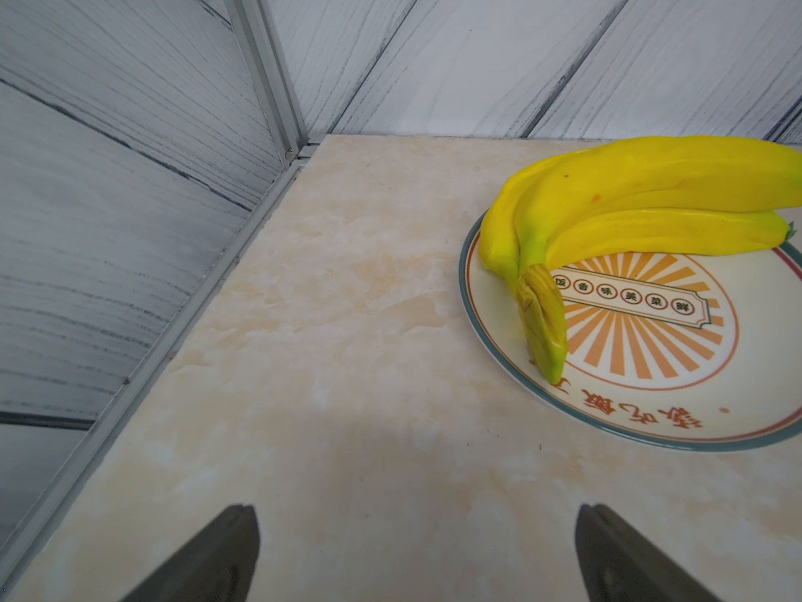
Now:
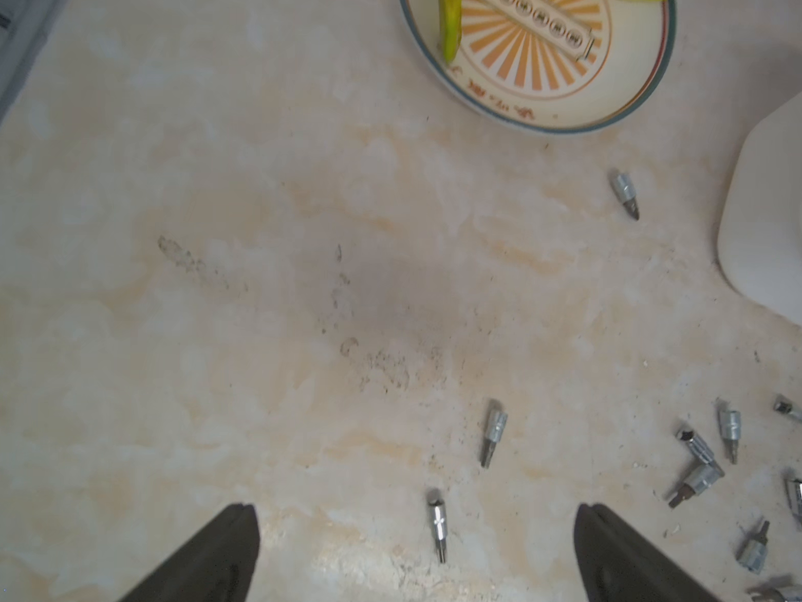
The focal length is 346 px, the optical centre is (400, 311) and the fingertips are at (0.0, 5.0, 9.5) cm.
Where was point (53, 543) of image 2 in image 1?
out of view
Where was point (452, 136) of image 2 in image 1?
[583, 464]
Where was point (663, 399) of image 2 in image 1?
out of view
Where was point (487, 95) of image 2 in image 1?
[616, 407]
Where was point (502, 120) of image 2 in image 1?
[655, 442]
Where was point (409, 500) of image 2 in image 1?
out of view
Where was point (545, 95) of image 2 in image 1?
[687, 381]
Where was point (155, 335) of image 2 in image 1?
out of view
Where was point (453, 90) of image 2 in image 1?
[576, 417]
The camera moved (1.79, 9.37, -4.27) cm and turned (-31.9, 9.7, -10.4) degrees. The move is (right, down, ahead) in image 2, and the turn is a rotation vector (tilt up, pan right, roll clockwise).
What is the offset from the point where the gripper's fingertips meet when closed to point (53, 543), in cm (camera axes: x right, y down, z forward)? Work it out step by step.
In image 1: out of view, so can't triangulate
Depth ≈ 18.3 cm
Right of the camera ≈ -18.6 cm
Down from the camera ≈ 11.5 cm
Offset = (right, down, depth) - fingertips = (-18.6, 11.5, 18.3) - (0.0, 5.0, 9.5) = (-18.6, 6.5, 8.8) cm
Would the fingertips close on that exact spot? no
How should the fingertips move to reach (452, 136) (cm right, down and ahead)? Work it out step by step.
In image 1: (583, 464)
Lens distortion: small, but non-square pixels can throw off triangulation
Depth ≈ 24.0 cm
Right of the camera ≈ 3.6 cm
Down from the camera ≈ -11.4 cm
Offset = (right, down, depth) - fingertips = (3.6, -11.4, 24.0) - (0.0, 5.0, 9.5) = (3.6, -16.4, 14.5) cm
Would the fingertips close on that exact spot? no
